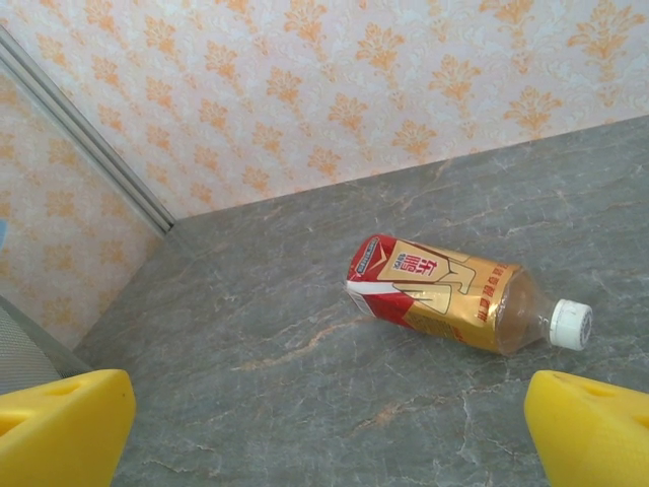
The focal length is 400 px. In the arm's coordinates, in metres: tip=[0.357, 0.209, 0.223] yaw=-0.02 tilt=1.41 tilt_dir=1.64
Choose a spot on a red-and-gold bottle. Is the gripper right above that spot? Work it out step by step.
Red-and-gold bottle: at (446, 294)
Where the gripper would land: below the image
Error right in the image ≈ 0.021 m
Error up in the image ≈ 0.152 m
Image right, in the arm's axes = (cos(yaw), sin(yaw)) = (cos(-0.02), sin(-0.02)) = (1.000, -0.020)
Image up, in the arm's axes = (-sin(yaw), cos(yaw)) = (0.020, 1.000)
Move = error right × image right + error up × image up = 0.021 × (1.000, -0.020) + 0.152 × (0.020, 1.000) = (0.024, 0.152) m
Goal = tip + move = (0.357, 0.209) + (0.024, 0.152) = (0.381, 0.361) m
Distance to move = √(0.024² + 0.152²) = 0.154 m
Lined up (within 0.02 m)? 0.154 ≥ 0.02, so no
